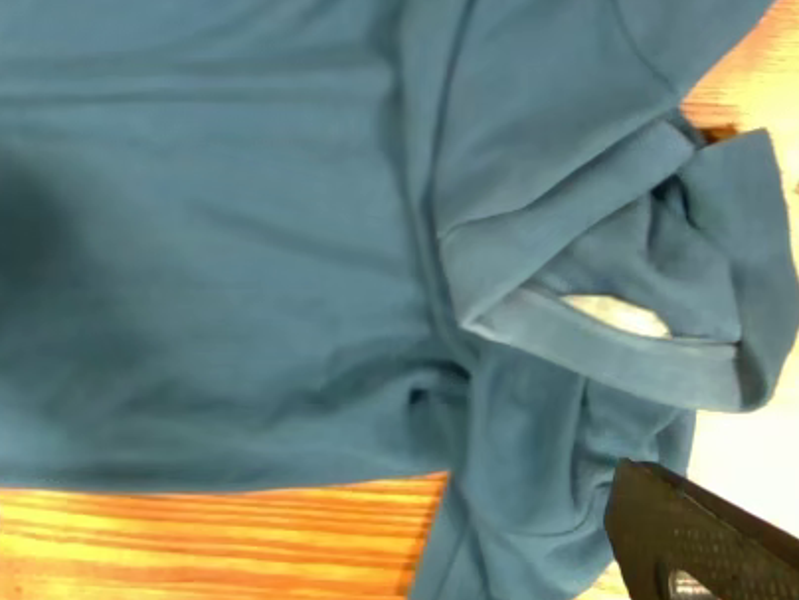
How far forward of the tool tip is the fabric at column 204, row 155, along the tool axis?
Still 10.9 in.
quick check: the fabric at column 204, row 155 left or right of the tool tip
The fabric at column 204, row 155? left.
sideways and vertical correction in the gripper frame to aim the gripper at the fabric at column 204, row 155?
Shift 2.5 in left and 1.1 in down.
